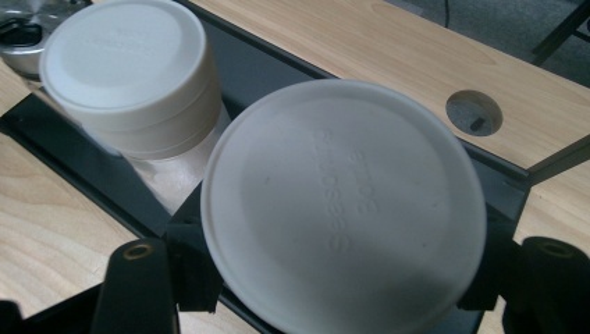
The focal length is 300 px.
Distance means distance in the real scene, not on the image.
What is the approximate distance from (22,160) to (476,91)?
0.426 meters

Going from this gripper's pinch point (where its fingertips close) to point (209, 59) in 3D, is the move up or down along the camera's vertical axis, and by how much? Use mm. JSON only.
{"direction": "up", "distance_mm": 47}

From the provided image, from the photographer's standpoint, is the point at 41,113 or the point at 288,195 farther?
the point at 41,113

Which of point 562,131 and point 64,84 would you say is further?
point 562,131

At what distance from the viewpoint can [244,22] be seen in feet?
1.092

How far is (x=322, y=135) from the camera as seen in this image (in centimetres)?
8.0

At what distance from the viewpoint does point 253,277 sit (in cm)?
6.4

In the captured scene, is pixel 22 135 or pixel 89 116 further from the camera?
pixel 22 135

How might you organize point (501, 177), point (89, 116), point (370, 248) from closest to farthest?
point (370, 248), point (89, 116), point (501, 177)

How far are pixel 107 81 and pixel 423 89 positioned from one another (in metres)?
0.276

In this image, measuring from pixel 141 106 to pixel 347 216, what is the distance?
0.257 ft

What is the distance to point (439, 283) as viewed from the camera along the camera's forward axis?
63 millimetres

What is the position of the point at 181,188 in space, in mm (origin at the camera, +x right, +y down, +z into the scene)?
(-58, 11, 156)

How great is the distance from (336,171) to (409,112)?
2.7 centimetres

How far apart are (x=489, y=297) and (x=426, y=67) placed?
28.5cm

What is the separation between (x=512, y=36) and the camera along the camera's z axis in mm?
1300

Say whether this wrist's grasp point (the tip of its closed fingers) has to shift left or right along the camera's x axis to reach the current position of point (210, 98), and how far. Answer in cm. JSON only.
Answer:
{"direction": "left", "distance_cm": 4.2}

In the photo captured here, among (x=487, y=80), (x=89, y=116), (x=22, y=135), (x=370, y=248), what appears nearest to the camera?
(x=370, y=248)

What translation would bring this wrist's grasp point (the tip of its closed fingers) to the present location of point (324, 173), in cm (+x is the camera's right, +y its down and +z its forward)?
(-0.1, -0.5, -3.8)

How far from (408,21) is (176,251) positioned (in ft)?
1.171

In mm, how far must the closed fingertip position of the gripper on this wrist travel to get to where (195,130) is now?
54

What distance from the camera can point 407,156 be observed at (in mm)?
77

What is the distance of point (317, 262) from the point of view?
65mm

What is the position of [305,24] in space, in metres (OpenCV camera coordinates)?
(0.012, -0.158, 0.334)

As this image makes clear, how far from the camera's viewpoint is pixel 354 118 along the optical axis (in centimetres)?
8.2

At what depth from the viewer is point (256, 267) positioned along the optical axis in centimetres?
6.5

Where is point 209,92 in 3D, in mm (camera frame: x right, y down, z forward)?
(-33, -29, 116)
